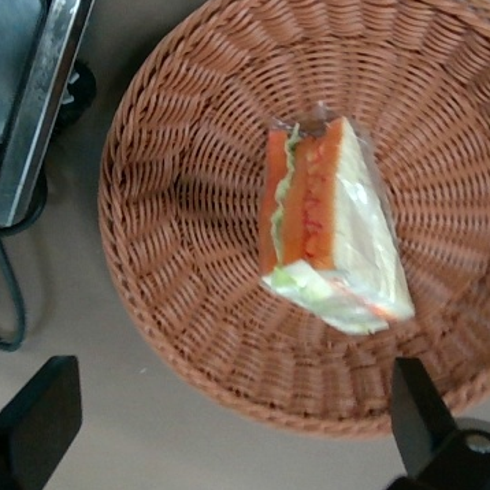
If a finger tracing straight across the picture must touch the sandwich before the metal clamp, does it start from the left or right? Right.
If the wrist camera rolled 180 degrees about its lens axis, on which side of the metal clamp would the sandwich appear, right or left? Left.
